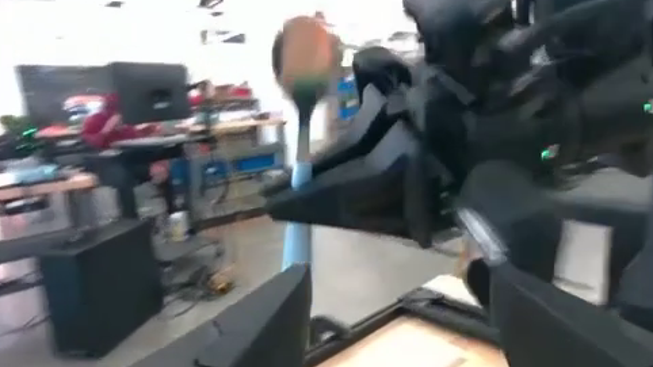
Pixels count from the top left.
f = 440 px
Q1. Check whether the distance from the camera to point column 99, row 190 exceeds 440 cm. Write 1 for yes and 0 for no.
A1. 0

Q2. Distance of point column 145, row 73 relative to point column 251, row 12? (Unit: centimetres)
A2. 249.5 cm

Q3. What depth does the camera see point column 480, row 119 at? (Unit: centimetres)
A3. 20.1 cm

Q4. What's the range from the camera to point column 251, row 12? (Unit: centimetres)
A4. 524.1 cm

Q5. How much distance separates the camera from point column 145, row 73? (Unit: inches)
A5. 122.0 in

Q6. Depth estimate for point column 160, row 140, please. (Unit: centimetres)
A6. 329.7 cm

